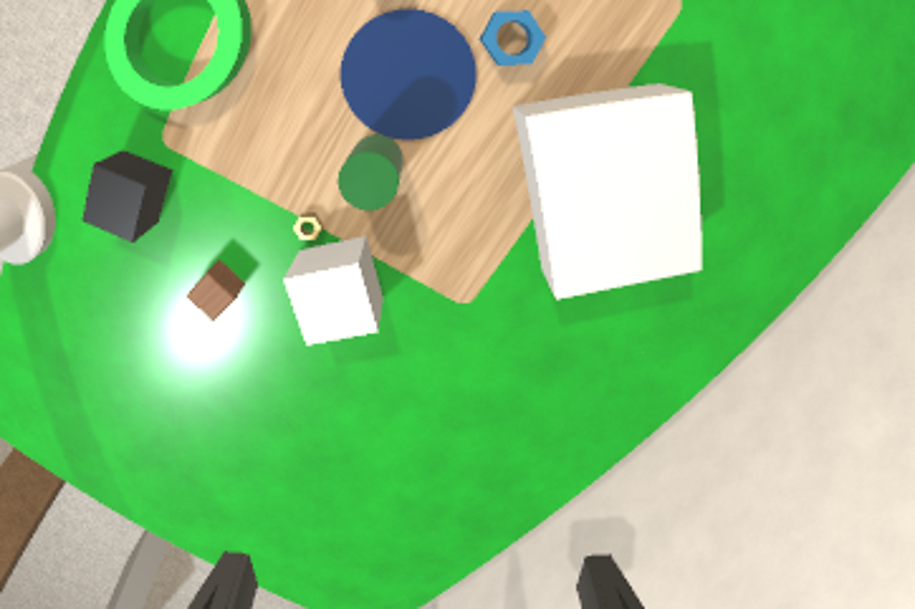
**Question:** Is the nut at column 529, row 31 sitting left or right of the fingertips?
**Answer:** The nut at column 529, row 31? right.

**Question:** Give the two-axis move, ignoring depth, that centers the gripper on the cylinder at column 372, row 173.
**Answer:** 29 millimeters to the left and 32 millimeters up, roughly.

**Question:** Which is closer to the gripper's fingertips, the surface at column 557, row 276 or the cube at column 216, row 291?
**Answer:** I'd say the surface at column 557, row 276.

**Question:** Is it an upward or downward move in the gripper's image to point at the box at column 612, row 185?
**Answer:** Up, in the camera frame.

**Question:** What's the sideways correction so the jaws line up with the block at column 334, row 291?
**Answer:** Something like 61 millimeters to the left.

**Question:** How do I get my jaws over to the coaster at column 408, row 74? Need all three directions.
**Answer:** 8 millimeters to the left, 95 millimeters up and 337 millimeters forward, gripper frame.

